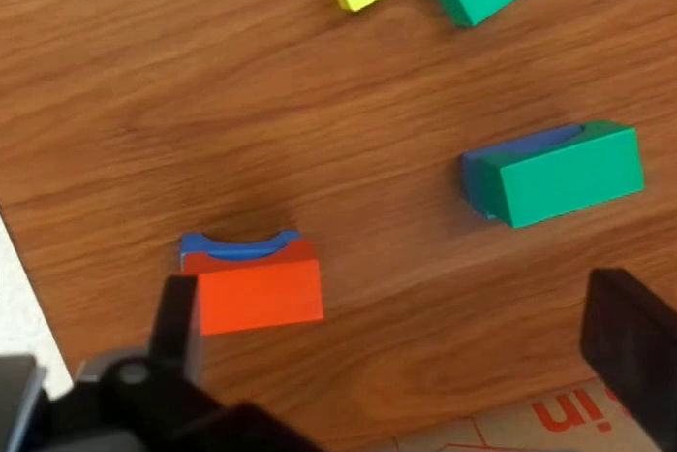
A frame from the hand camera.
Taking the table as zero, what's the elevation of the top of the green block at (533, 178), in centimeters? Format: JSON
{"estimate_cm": 6.4}
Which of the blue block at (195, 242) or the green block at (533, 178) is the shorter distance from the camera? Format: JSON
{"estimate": "green block"}
